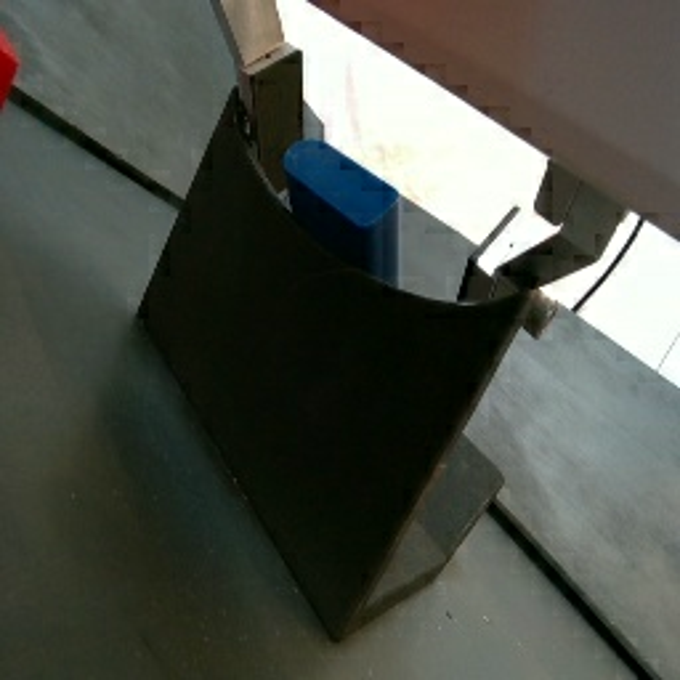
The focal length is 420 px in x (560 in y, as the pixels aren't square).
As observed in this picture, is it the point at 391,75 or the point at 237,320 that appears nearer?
the point at 237,320

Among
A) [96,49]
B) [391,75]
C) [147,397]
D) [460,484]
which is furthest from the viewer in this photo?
[391,75]

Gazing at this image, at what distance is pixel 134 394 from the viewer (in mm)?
121

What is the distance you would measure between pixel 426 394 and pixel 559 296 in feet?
1.601

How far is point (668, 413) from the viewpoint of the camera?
0.337 meters

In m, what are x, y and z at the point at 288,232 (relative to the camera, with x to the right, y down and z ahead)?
(-0.013, -0.025, 0.126)

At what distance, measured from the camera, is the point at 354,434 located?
10.6 cm

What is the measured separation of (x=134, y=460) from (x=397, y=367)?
66mm

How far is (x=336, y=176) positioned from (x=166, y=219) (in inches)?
9.53

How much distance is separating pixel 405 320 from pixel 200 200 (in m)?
0.089

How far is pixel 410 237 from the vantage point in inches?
18.49

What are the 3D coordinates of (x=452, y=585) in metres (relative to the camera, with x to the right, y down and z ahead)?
(0.048, 0.073, 0.165)

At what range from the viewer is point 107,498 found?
0.285 feet

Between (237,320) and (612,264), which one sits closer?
(237,320)

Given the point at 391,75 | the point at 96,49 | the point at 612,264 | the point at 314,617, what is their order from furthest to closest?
the point at 391,75, the point at 612,264, the point at 96,49, the point at 314,617

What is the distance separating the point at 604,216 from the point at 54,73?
35.2cm

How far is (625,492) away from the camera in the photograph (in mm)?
296

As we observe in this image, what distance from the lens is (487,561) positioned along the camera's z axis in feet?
0.701

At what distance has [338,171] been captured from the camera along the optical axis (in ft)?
0.395

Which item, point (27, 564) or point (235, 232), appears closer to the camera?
point (27, 564)

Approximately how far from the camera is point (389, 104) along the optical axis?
64.8 centimetres

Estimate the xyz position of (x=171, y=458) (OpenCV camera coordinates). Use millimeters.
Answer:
(-43, 23, 110)

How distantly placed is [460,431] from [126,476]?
7.7cm
